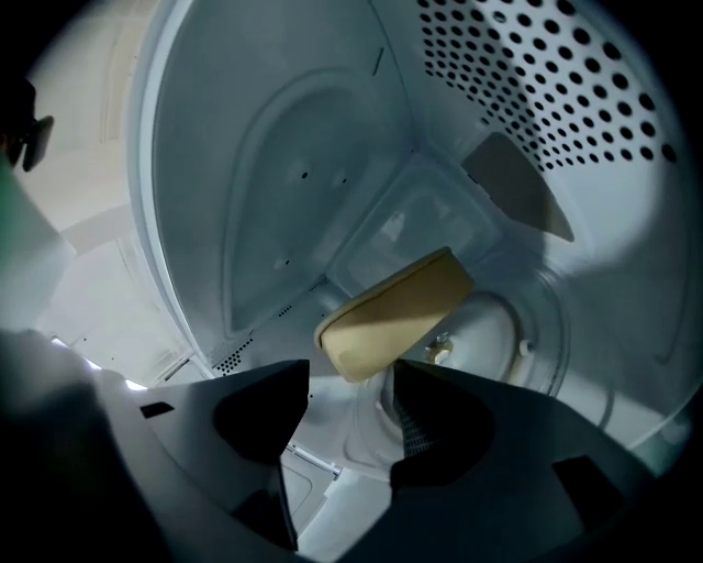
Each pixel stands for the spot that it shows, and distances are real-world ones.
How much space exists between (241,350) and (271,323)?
0.201ft

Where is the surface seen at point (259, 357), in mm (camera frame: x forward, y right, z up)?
(194, -120, -106)

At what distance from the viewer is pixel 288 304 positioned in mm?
277

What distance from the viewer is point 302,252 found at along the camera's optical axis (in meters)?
0.21

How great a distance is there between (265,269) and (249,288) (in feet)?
0.09

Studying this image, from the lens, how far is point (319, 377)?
0.23 meters

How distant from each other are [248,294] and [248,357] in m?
0.09

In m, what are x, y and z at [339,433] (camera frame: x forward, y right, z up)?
(0.174, -0.013, -0.207)

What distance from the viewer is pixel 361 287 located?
36.3cm

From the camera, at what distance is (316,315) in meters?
0.30

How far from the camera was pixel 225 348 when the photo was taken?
17.0cm

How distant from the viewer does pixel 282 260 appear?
0.604 feet

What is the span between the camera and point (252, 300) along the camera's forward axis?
178 mm

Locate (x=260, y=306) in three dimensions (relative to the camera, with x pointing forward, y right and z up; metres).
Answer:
(0.205, -0.118, -0.036)

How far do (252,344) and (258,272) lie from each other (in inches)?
4.44

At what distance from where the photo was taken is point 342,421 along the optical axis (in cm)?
18.8
